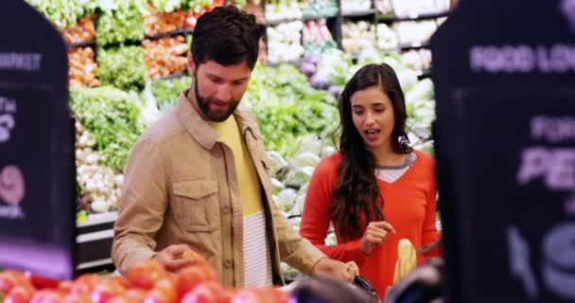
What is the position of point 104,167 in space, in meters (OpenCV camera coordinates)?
(-1.58, 0.13, 7.30)

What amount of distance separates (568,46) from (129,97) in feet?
22.2

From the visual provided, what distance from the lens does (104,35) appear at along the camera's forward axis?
341 inches

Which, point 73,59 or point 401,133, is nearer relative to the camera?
point 401,133

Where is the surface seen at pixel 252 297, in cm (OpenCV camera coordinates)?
(-8, 31, 180)

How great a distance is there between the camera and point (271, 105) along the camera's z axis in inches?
320

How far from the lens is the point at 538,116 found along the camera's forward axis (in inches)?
54.7

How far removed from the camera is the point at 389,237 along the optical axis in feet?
12.1

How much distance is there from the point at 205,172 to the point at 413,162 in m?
1.13

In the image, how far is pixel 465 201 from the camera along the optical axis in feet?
4.69

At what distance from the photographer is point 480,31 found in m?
1.47

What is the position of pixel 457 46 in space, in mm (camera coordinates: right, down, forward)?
(297, -183, 1484)

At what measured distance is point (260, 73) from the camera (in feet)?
29.7

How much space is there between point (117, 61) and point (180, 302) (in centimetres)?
687

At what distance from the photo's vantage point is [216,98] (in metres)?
3.12

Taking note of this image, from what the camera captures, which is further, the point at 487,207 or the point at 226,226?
the point at 226,226

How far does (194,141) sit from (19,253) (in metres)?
1.20

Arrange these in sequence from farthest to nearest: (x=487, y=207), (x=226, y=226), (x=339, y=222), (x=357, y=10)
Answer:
1. (x=357, y=10)
2. (x=339, y=222)
3. (x=226, y=226)
4. (x=487, y=207)

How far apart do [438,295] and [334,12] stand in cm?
936

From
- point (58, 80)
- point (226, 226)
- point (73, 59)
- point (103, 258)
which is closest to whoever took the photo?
point (58, 80)

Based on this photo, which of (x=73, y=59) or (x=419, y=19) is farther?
(x=419, y=19)

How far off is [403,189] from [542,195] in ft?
7.88

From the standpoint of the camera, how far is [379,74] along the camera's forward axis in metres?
3.85
